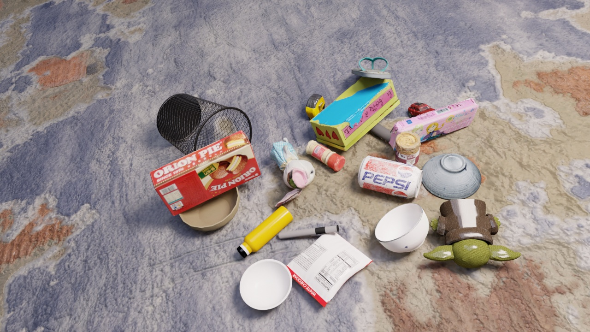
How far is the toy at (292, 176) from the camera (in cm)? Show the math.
Endpoints: (284, 137), (289, 201)
Real span ≈ 16.2 cm
Span in pixels = sqrt((289 - 284)^2 + (201 - 137)^2) = 64 px
Focal length ≈ 420 px
Distance from the camera = focal length * real span / span in pixels = 420 * 16.2 / 64 = 106.3 cm
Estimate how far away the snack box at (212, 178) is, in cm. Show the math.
Endpoints: (158, 194), (253, 149)
Real span ≈ 24.8 cm
Span in pixels = sqrt((253 - 158)^2 + (194 - 149)^2) = 105 px
Distance from the camera = focal length * real span / span in pixels = 420 * 24.8 / 105 = 99.2 cm
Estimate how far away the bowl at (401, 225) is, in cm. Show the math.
Endpoints: (374, 228), (428, 228)
Real span ≈ 11.4 cm
Span in pixels = 428 - 374 = 54 px
Distance from the camera = focal length * real span / span in pixels = 420 * 11.4 / 54 = 88.7 cm
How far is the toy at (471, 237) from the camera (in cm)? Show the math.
Endpoints: (423, 255), (520, 254)
Real span ≈ 20.1 cm
Span in pixels = sqrt((520 - 423)^2 + (255 - 254)^2) = 97 px
Distance from the camera = focal length * real span / span in pixels = 420 * 20.1 / 97 = 87.0 cm
